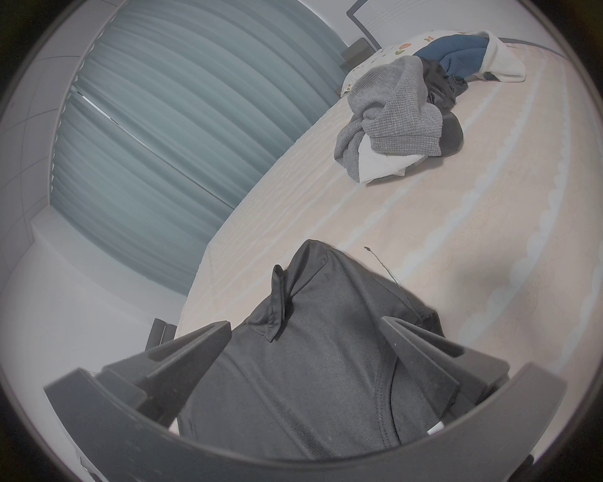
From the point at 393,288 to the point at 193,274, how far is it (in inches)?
89.80

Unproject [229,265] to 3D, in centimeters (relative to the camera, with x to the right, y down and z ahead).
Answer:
(-23.9, 8.3, 51.2)

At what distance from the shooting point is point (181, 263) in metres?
1.696

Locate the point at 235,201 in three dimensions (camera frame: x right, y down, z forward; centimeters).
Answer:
(-59.2, -35.1, 138.3)

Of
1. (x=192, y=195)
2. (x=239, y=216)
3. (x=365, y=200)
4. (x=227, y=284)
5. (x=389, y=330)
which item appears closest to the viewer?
(x=389, y=330)

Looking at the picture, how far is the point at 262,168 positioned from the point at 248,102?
1.754 ft

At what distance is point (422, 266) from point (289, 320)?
6.46 inches

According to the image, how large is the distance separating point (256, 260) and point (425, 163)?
1.225 feet

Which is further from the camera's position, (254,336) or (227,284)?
(227,284)

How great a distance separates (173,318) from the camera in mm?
1707

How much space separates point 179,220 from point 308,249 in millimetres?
1672

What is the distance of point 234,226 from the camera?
82.1 cm

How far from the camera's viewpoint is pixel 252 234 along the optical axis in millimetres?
506

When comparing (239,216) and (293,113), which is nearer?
(239,216)

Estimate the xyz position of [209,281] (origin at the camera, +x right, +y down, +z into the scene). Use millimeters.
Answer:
(-379, 168, 612)

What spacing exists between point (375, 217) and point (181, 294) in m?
2.743

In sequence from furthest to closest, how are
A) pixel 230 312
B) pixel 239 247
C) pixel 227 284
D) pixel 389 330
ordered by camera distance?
pixel 239 247, pixel 227 284, pixel 230 312, pixel 389 330

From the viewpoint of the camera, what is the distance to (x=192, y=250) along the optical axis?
1.603 meters

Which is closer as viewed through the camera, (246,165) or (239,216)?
(239,216)

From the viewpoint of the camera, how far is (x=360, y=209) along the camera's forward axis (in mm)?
219

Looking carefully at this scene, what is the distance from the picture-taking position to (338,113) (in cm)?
63.3

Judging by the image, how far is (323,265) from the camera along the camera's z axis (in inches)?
8.04

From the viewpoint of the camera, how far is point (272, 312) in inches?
8.10
